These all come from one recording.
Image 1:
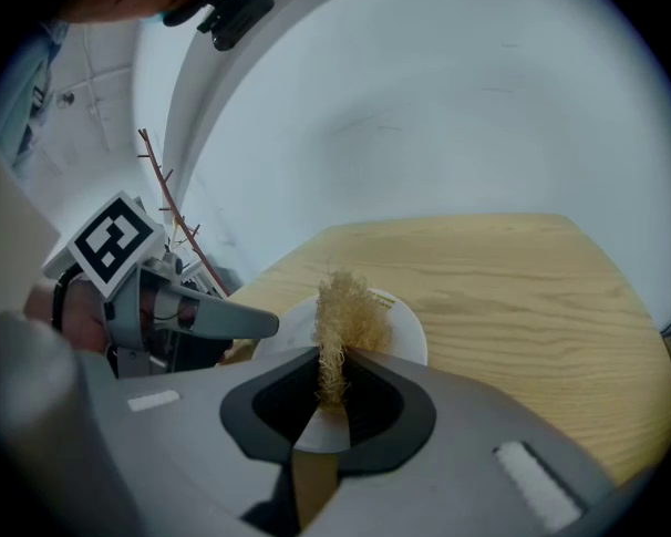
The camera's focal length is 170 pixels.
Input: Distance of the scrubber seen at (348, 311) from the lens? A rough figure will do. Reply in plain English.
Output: Approximately 4 inches.
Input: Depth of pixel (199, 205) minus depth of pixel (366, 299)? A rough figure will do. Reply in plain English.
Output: About 34 inches further away.
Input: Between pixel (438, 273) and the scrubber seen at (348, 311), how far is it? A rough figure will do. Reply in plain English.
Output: That's roughly 5 inches.
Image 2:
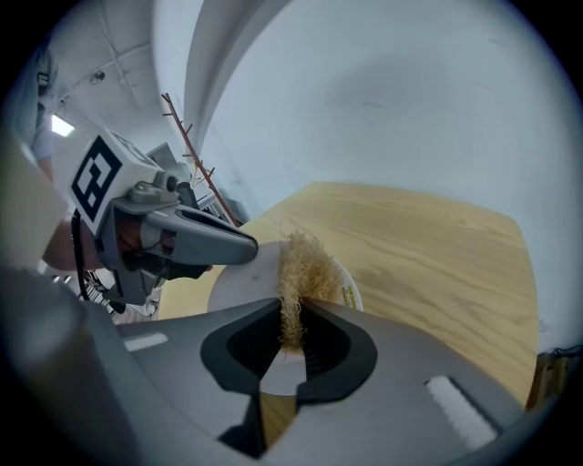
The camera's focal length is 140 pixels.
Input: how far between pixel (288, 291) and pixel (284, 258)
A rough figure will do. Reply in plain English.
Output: Best guess: 1 inch.
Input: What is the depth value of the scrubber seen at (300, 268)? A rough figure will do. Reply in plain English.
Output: Roughly 4 inches from the viewpoint.
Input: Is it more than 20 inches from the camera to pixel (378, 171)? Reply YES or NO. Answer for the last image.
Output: NO
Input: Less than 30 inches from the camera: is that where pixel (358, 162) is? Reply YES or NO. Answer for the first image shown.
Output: YES
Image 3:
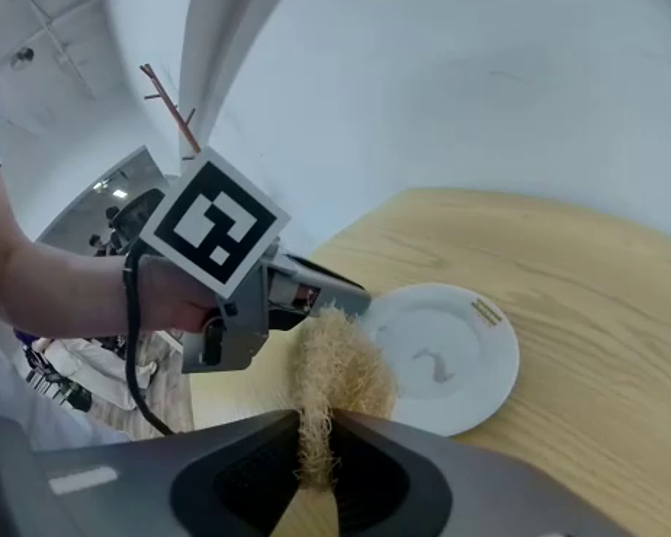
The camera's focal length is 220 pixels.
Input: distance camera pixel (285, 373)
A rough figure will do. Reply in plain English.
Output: Estimated at 8 inches.
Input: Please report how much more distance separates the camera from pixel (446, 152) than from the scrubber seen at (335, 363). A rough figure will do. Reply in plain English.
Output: My estimate is 12 inches.
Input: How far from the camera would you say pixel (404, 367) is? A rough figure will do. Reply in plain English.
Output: That's 7 inches.
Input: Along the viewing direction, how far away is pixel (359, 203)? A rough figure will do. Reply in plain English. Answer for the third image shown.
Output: Around 28 inches.
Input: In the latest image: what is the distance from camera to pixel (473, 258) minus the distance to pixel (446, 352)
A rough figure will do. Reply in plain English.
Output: Pixel (473, 258) is farther by 3 inches.
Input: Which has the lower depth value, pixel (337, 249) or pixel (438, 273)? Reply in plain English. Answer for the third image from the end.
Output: pixel (438, 273)
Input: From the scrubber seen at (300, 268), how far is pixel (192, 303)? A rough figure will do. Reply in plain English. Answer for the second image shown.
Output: Approximately 9 inches.
